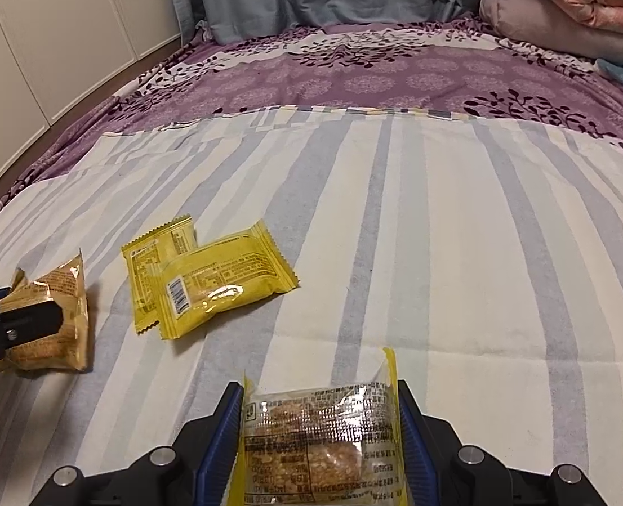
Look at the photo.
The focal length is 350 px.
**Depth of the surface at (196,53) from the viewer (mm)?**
1152

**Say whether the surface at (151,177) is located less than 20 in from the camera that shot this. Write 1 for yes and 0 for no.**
1

